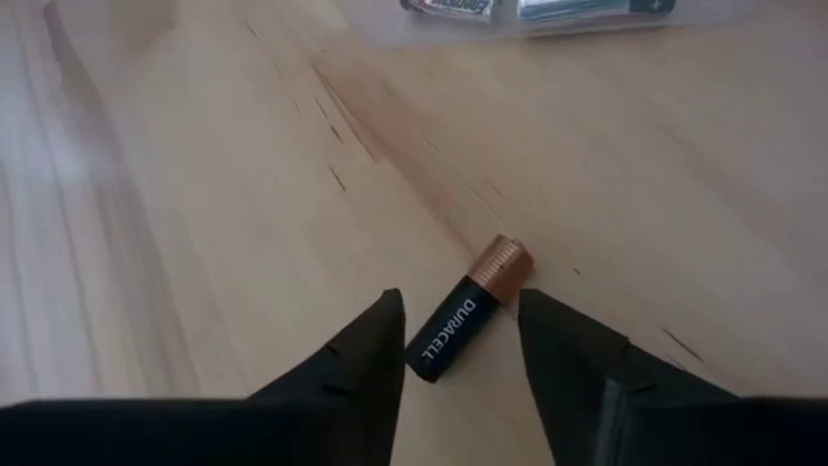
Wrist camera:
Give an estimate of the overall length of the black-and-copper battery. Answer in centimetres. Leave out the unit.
5
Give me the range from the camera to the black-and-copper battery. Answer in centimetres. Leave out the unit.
13
